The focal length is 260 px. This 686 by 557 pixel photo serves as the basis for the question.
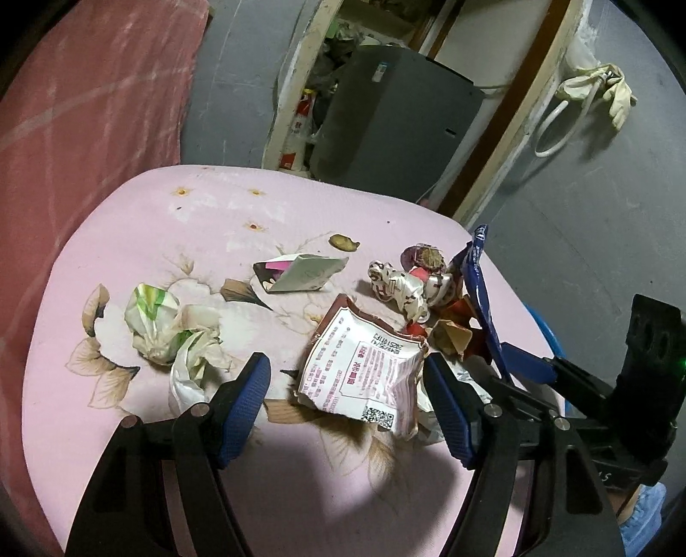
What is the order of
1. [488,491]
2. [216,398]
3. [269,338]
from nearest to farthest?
[488,491], [216,398], [269,338]

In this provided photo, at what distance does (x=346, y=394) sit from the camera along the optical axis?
0.346 feet

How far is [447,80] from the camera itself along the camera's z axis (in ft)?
2.526

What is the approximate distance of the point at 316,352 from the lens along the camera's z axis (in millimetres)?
118

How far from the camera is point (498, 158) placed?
0.727m

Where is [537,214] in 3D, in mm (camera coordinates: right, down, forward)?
(684, -265, 724)

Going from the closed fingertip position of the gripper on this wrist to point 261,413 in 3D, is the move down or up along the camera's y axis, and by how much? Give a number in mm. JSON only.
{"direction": "down", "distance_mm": 22}

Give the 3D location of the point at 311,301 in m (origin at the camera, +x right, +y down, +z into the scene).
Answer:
(-0.021, 0.008, 0.169)

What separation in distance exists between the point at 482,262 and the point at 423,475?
280 mm

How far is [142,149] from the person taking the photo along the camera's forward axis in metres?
0.235

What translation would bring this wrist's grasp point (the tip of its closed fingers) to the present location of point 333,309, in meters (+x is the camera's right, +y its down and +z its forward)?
(-0.006, -0.024, 0.006)

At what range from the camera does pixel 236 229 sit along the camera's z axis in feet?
0.617

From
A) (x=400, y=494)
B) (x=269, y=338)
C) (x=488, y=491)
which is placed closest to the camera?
(x=488, y=491)

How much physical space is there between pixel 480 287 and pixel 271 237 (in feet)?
0.518

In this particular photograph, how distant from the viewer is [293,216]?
231 millimetres

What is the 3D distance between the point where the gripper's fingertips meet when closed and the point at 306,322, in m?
0.035

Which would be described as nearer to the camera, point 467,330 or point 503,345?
point 467,330

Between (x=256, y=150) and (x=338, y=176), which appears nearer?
(x=256, y=150)

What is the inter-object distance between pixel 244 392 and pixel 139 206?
18.9 cm

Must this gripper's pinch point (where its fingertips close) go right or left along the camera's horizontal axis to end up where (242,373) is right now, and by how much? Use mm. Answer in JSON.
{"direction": "left", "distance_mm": 39}

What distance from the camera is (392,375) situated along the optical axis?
116 mm

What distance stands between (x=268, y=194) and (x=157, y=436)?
226mm

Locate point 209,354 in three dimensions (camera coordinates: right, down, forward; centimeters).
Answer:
(-5.5, 2.7, 9.5)

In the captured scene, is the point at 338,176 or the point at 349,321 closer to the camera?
the point at 349,321

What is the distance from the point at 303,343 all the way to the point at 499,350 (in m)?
0.120

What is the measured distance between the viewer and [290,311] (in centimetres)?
15.7

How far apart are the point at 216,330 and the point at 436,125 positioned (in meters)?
1.206
